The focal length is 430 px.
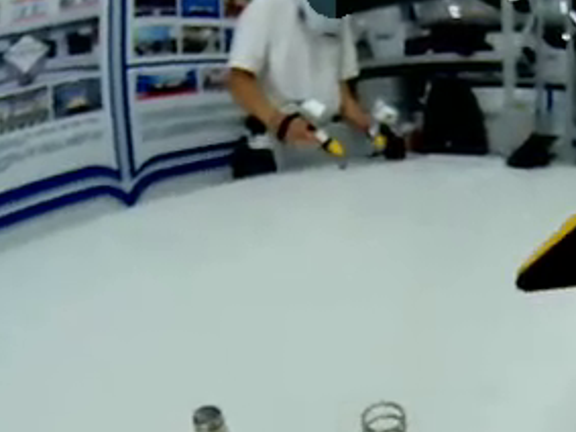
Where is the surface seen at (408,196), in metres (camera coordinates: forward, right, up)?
(0.808, 0.227, 0.041)

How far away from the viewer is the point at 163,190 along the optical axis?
236.6 centimetres

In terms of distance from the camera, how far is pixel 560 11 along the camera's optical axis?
102.72 inches

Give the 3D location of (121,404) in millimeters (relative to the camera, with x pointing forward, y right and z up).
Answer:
(246, -113, -112)

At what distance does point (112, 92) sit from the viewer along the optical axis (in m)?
2.07

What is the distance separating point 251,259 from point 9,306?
331mm

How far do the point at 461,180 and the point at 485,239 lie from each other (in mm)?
525

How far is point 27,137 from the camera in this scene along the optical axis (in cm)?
179.6

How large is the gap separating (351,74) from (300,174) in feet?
1.70

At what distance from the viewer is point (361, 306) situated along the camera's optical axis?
0.34 metres

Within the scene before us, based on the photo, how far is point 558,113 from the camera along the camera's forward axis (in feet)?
9.84

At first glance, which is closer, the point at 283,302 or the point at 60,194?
the point at 283,302

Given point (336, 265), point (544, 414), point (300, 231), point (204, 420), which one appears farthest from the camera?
point (300, 231)

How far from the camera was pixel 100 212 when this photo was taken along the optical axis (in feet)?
6.96

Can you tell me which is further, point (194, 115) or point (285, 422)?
point (194, 115)

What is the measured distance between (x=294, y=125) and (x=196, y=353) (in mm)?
983

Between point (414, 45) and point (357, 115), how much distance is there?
1012 mm

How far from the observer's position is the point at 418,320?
30.8 cm

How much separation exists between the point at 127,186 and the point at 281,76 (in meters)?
1.21

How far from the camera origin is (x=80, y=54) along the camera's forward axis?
6.262ft

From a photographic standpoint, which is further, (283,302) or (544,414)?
(283,302)

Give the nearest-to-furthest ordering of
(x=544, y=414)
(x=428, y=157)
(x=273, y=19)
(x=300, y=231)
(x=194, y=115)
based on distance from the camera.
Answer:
1. (x=544, y=414)
2. (x=300, y=231)
3. (x=273, y=19)
4. (x=428, y=157)
5. (x=194, y=115)

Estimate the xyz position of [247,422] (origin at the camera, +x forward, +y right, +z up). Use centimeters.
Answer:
(21.7, -2.6, -11.1)
